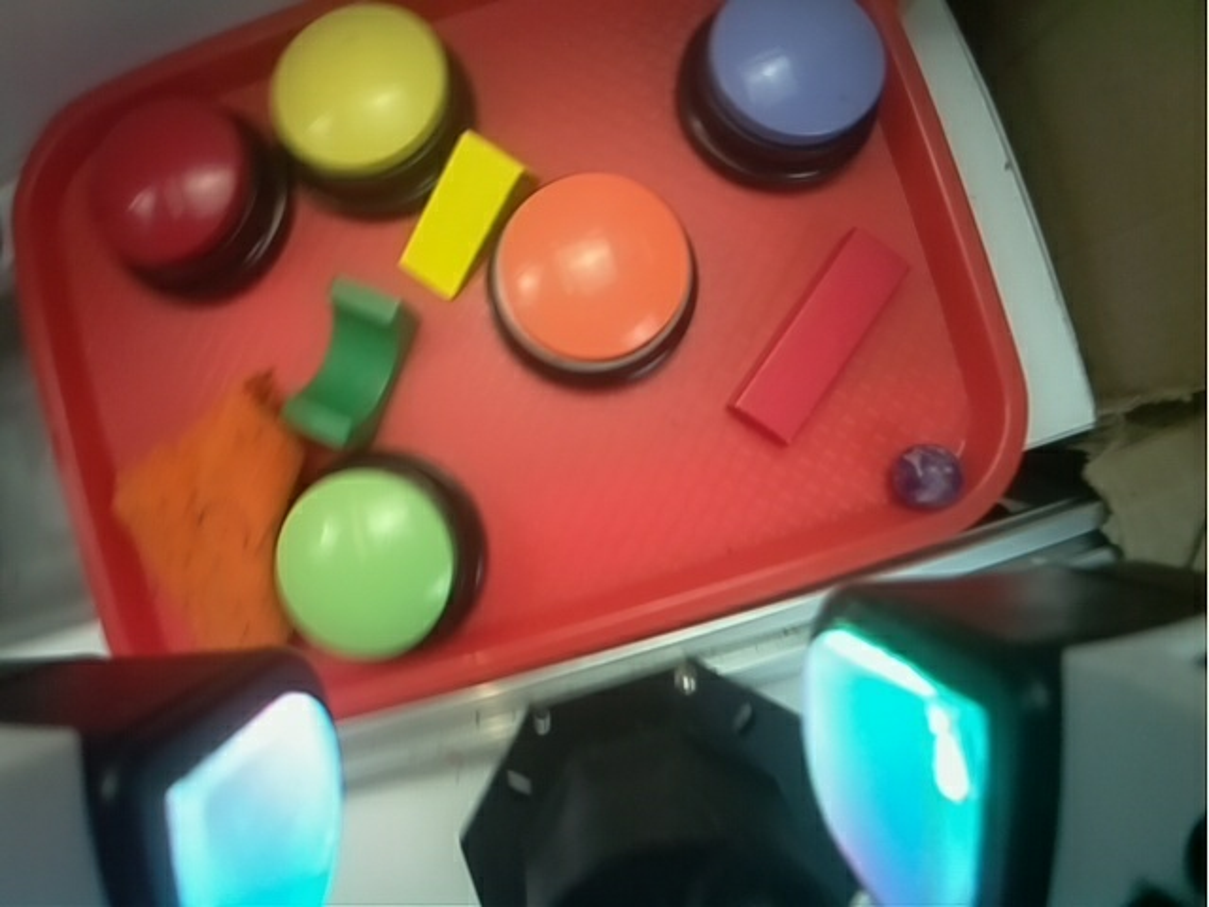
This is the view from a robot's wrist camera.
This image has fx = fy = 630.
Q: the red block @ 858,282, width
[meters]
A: Roughly 0.029m.
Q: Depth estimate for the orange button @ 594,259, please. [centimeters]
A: Depth: 23.3cm.
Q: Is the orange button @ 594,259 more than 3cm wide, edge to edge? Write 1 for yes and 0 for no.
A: 1
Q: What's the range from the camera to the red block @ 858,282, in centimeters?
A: 25.2cm.
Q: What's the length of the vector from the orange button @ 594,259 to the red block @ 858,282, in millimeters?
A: My estimate is 111mm.
